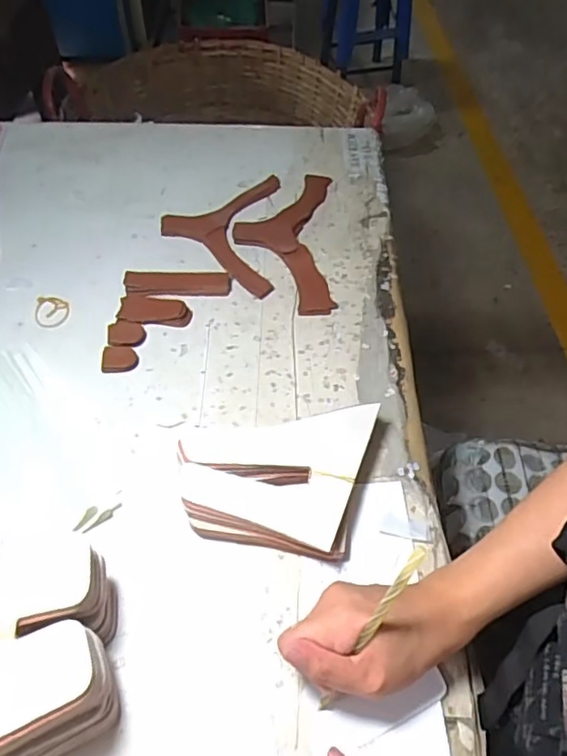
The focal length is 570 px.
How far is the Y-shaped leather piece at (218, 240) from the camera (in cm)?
73.8
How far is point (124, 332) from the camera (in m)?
0.628
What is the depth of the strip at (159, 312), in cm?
64.8
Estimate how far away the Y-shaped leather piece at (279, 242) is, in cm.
72.8
